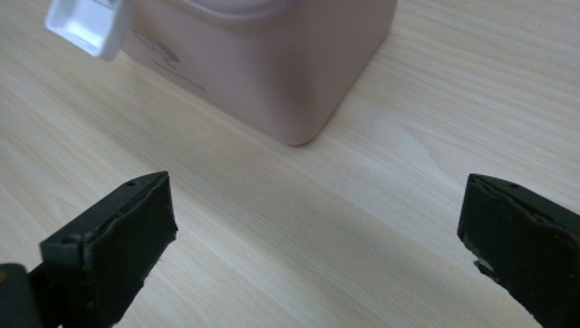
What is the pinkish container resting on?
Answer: A light wooden surface.
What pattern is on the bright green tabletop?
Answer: It's pale wood grain, not green.
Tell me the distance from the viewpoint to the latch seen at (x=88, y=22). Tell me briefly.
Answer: Depth: 149mm.
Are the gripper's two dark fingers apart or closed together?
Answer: The two fingers are apart, with a wide gap between them.
